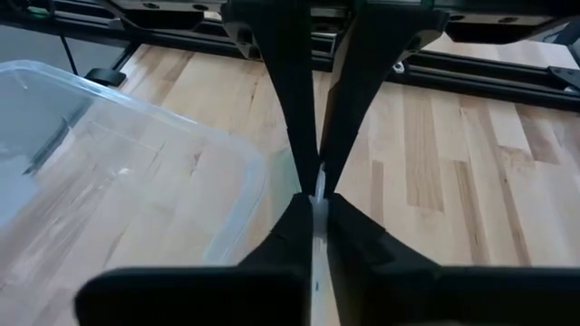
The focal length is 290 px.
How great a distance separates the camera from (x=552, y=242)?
0.331 m

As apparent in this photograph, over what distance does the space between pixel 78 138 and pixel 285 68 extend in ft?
1.320

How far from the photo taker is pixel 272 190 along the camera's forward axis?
14.00 inches

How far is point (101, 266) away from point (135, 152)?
0.475 feet

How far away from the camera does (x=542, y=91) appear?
452mm

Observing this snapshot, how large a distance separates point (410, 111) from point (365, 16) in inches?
15.11

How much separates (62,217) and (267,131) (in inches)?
10.26

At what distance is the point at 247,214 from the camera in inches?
7.11

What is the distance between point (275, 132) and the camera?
1.336 ft

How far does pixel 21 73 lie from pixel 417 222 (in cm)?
41.4

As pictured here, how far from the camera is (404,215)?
34.4cm

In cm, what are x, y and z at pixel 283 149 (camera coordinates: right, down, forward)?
(-0.8, -1.6, 39.1)

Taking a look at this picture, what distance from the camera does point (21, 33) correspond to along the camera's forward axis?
0.517 metres

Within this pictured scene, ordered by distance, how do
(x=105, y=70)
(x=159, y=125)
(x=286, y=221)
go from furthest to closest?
(x=105, y=70)
(x=159, y=125)
(x=286, y=221)

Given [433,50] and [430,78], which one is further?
[433,50]

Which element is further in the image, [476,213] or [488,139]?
[488,139]

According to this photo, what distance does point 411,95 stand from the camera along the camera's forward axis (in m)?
0.461

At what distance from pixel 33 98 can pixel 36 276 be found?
0.575 feet

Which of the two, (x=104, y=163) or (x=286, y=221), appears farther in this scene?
(x=104, y=163)

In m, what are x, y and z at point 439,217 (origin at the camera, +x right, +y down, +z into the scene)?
(0.177, 0.066, 0.343)

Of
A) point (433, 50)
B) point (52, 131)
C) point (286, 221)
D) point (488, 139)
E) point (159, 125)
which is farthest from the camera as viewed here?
point (433, 50)

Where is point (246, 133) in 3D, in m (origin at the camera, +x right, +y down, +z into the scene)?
(-0.058, -0.039, 0.404)

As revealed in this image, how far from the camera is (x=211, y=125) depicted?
41.1 centimetres
